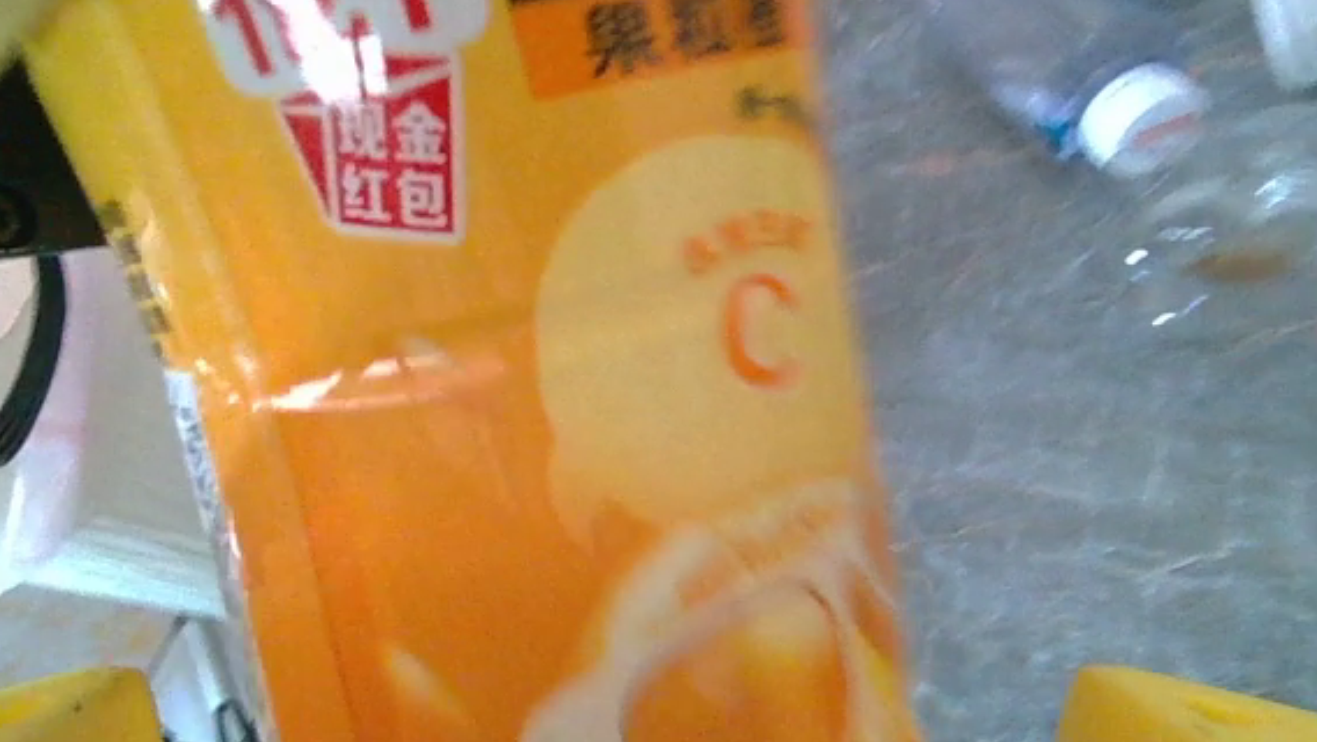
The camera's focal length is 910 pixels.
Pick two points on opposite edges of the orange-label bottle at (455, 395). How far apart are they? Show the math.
Actual size ≈ 4.6 cm
Endpoints: (206, 436), (852, 331)
Size in pixels = sqrt((852 - 206)^2 + (436 - 331)^2) = 654 px
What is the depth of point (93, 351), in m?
0.39
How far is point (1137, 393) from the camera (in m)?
0.28
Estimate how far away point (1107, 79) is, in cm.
28.7
